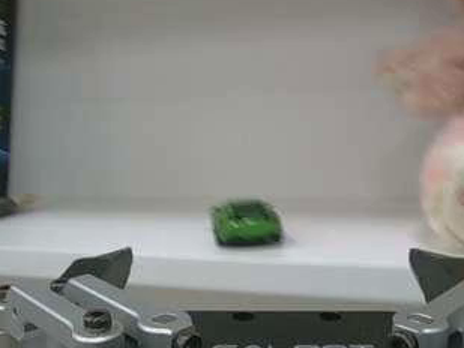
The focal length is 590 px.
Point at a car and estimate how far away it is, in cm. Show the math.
Location: (247, 219)
Opposite edges: (210, 223), (281, 223)
Size in the image = 281 - 210 = 71 px
Actual size ≈ 4.4 cm
Distance from the camera = focal length · actual size / size in the image = 590 · 4.4 / 71 = 36.6 cm
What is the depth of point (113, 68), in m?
0.62
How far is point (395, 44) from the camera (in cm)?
51.0
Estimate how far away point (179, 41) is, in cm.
58.9
